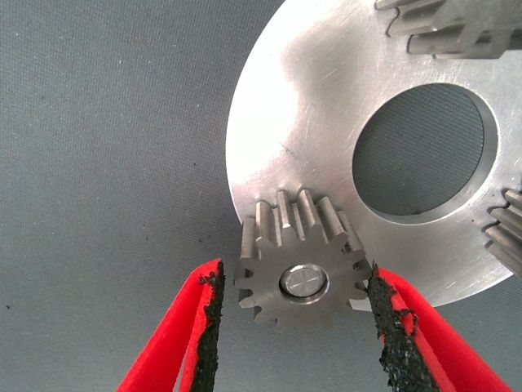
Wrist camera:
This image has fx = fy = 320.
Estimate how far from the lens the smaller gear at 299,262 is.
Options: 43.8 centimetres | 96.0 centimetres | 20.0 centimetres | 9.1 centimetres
9.1 centimetres
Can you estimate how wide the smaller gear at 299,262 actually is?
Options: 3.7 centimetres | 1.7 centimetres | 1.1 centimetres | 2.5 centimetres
3.7 centimetres
